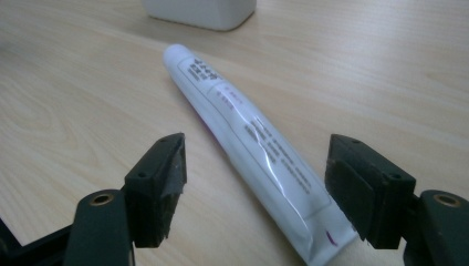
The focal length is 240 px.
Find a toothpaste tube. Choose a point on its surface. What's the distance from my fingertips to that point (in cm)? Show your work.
Where the fingertips would meet: at (253, 146), depth ≈ 11.2 cm
Toothpaste tube: at (283, 182), depth ≈ 12.1 cm
Forward = object depth − fingertip depth = 12.1 − 11.2 = 0.9 cm
Right of the fingertips ≈ 1.6 cm
Down from the fingertips ≈ 1.8 cm
Straight-line distance = √(forward² + right² + down²) = √(0.9² + 1.6² + 1.8²) = 2.6 cm
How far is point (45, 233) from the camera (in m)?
0.152
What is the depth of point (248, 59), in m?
0.230
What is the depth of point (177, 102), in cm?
20.7
